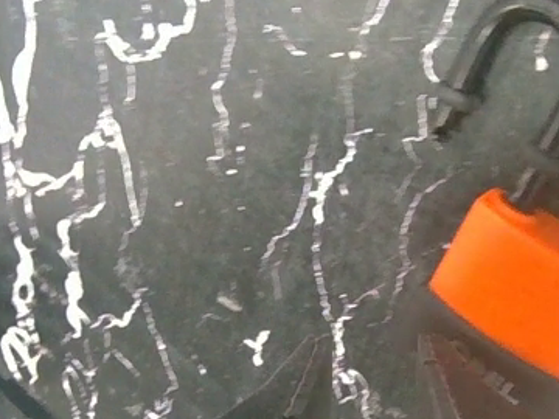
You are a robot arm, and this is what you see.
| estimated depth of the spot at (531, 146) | 13.5 cm. |
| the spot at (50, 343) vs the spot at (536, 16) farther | The spot at (50, 343). |
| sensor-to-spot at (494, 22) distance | 14.0 cm. |
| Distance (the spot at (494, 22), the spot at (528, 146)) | 2.7 cm. |
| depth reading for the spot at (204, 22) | 19.9 cm. |
